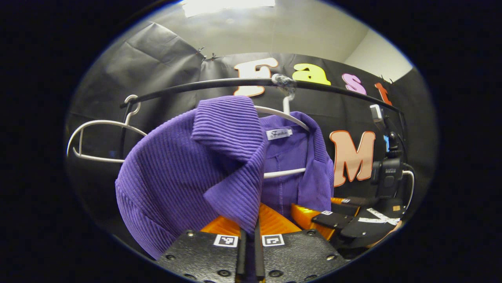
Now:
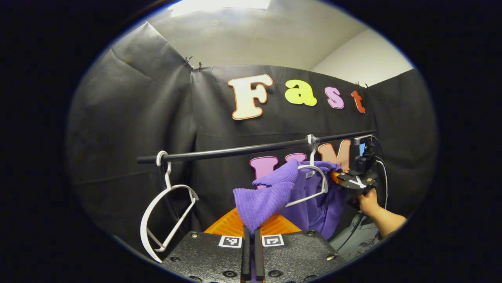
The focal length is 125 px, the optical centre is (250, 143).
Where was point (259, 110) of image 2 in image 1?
[261, 88]
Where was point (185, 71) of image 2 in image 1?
[196, 58]
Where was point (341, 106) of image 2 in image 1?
[362, 93]
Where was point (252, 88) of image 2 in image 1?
[256, 69]
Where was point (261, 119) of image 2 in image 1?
[263, 97]
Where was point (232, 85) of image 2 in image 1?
[238, 68]
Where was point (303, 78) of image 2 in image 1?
[316, 63]
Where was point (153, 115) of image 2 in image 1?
[153, 86]
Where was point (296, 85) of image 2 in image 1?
[306, 68]
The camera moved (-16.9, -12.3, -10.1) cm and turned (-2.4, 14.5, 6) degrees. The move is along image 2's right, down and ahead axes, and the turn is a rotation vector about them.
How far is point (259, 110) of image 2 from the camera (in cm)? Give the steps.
Match in image 1: (261, 88)
Lens distortion: too large to triangulate
Estimated depth ~ 65.0 cm
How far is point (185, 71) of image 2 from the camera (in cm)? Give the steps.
Match in image 1: (196, 58)
Lens distortion: too large to triangulate
Estimated depth ~ 55.2 cm
